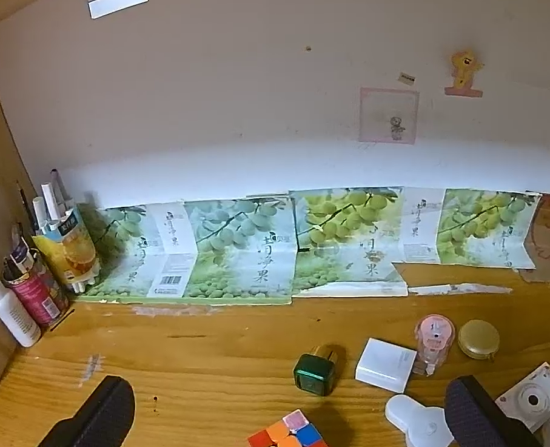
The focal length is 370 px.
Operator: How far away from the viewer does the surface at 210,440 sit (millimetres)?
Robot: Approximately 326 millimetres.
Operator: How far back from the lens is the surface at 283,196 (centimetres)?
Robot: Approximately 49.7 centimetres.
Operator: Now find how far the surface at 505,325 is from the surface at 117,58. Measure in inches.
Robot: Approximately 23.2 inches.
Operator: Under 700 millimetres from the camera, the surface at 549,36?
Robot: Yes.
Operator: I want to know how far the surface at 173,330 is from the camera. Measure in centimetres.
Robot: Approximately 45.3 centimetres.
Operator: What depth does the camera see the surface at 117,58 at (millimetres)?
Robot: Approximately 411 millimetres.
